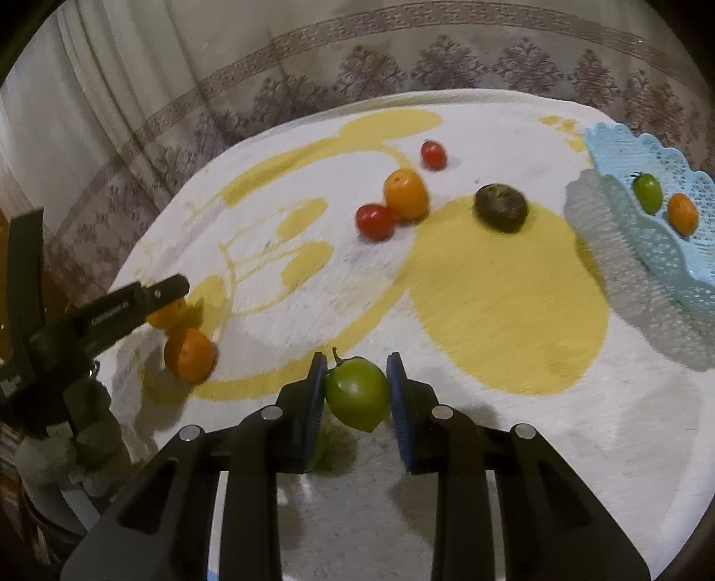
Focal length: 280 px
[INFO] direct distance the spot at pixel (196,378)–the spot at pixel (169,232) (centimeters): 27.6
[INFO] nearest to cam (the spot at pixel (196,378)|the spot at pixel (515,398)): spot at pixel (515,398)
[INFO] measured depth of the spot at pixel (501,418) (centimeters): 10.8
